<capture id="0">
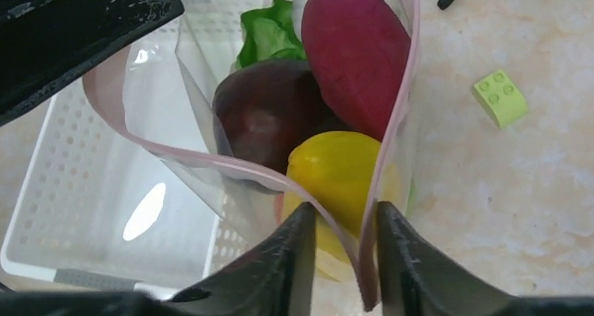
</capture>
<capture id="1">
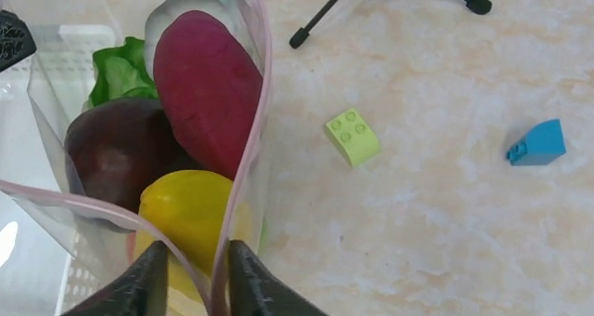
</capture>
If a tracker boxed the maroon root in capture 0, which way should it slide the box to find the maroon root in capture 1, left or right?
left
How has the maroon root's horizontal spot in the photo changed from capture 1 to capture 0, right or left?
right
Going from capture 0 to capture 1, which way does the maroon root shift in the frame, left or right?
left
